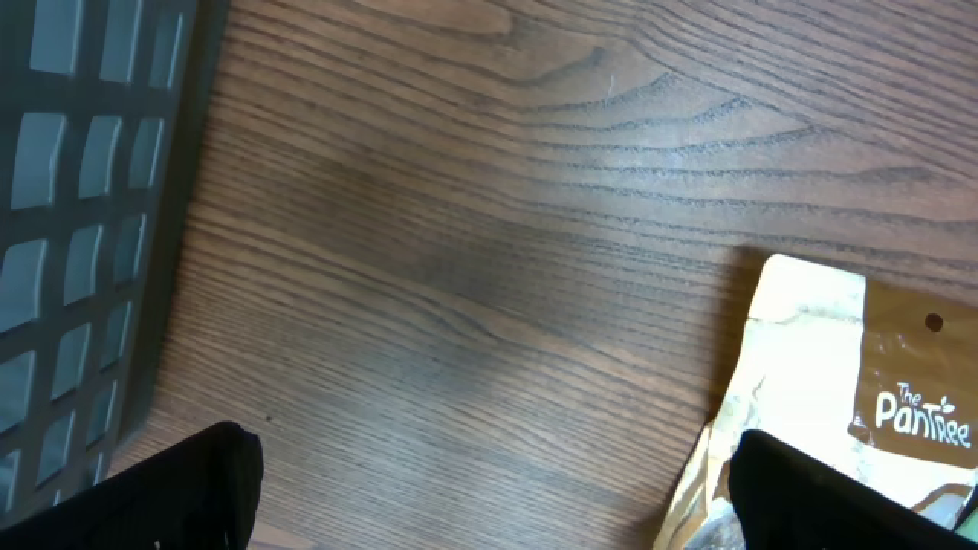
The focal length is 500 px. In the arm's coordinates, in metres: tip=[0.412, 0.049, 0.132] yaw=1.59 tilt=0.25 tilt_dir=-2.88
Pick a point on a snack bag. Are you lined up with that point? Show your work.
Snack bag: at (853, 382)
Spot straight below the gripper: (507, 284)
Error right in the image ≈ 0.151 m
Error up in the image ≈ -0.035 m
Image right, in the arm's axes = (cos(yaw), sin(yaw)) = (cos(1.59), sin(1.59)) = (-0.019, 1.000)
Image up, in the arm's axes = (-sin(yaw), cos(yaw)) = (-1.000, -0.019)
Move = error right × image right + error up × image up = 0.151 × (-0.019, 1.000) + (-0.035) × (-1.000, -0.019) = (0.032, 0.152) m
New position = tip + move = (0.412, 0.049) + (0.032, 0.152) = (0.444, 0.201) m
Length of the move = √(0.032² + 0.152²) = 0.155 m
Lined up (within 0.02 m)? 0.155 ≥ 0.02, so no
